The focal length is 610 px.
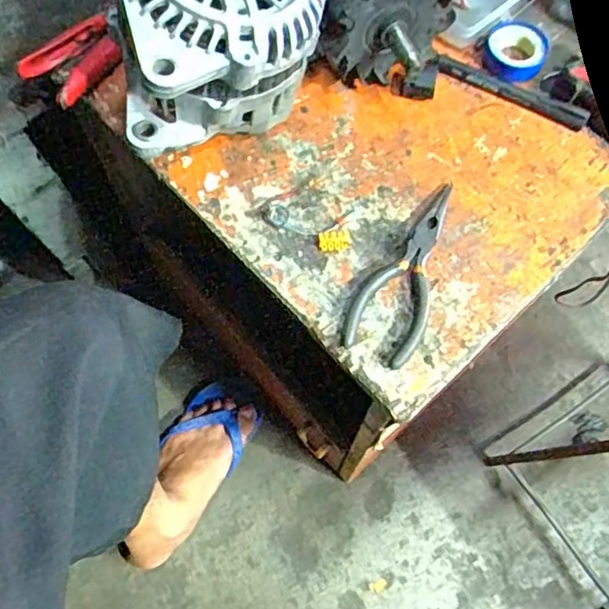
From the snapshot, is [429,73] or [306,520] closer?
[429,73]

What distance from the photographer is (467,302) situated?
0.441 meters

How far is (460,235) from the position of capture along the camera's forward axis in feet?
1.512

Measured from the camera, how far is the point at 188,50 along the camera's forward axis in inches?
15.01

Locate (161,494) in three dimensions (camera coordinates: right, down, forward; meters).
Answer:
(-0.177, 0.235, 0.755)

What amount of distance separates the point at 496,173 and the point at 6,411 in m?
0.386

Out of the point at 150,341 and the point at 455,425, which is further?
the point at 455,425

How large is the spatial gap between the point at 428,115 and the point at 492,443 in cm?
55.6

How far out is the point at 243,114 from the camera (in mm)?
446

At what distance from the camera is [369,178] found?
0.483 m

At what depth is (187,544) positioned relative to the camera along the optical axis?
840 mm

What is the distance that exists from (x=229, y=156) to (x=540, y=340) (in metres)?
0.669

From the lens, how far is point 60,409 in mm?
367

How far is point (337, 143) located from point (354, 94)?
0.053 metres

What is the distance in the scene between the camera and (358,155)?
491 mm

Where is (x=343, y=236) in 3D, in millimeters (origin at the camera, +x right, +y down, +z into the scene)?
(29, -50, 456)

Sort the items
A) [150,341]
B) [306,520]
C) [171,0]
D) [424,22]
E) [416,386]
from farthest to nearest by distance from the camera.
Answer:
1. [306,520]
2. [150,341]
3. [424,22]
4. [416,386]
5. [171,0]

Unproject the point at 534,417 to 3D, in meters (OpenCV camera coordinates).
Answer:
(0.340, 0.167, 0.905)

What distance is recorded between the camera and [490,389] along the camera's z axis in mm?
934

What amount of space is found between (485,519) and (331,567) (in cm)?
22.5

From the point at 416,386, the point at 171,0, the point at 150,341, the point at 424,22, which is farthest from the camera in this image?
the point at 150,341

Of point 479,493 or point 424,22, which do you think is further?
point 479,493

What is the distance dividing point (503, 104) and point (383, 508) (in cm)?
57.6
